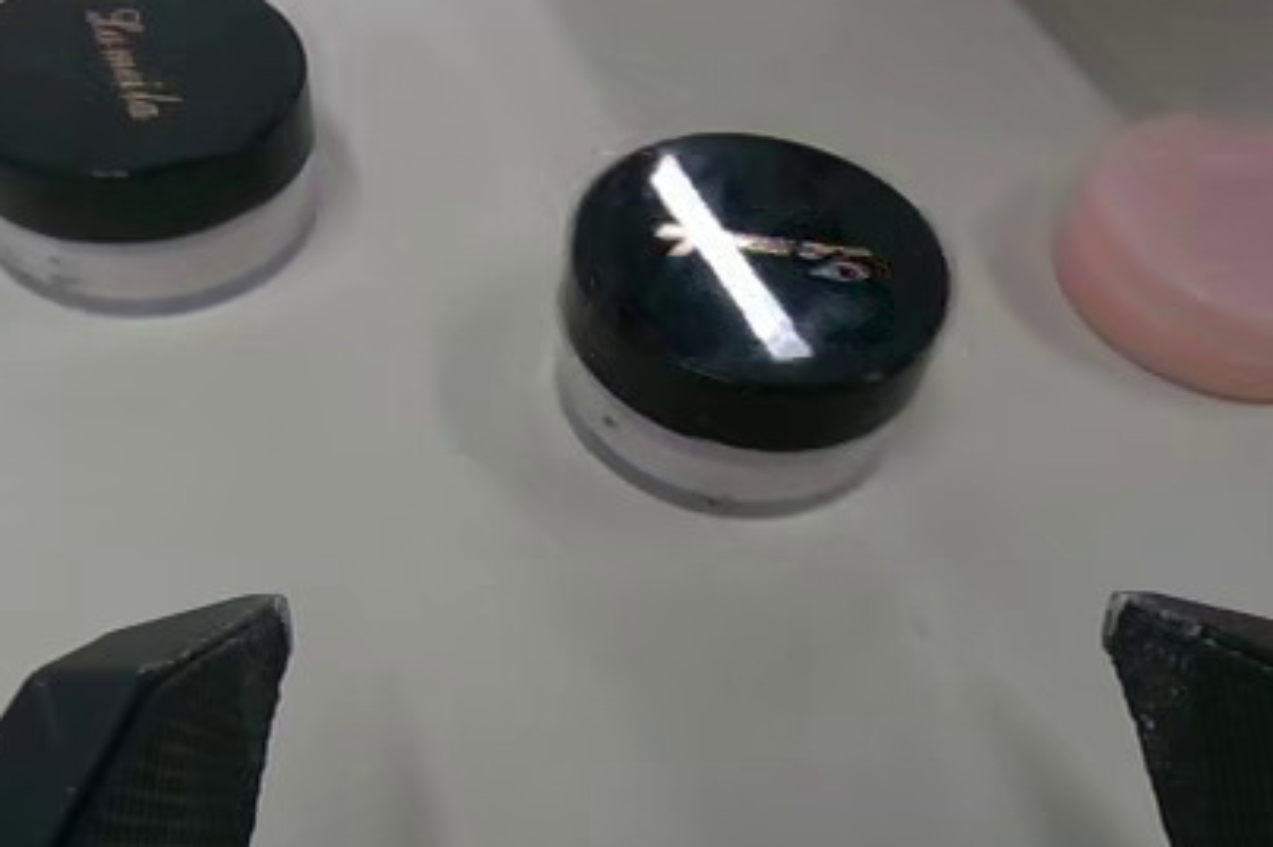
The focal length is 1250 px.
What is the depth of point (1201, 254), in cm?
19.3
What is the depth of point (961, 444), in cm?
18.4
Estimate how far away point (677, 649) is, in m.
0.158
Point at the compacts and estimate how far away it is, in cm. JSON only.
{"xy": [750, 314], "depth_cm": 15.9}
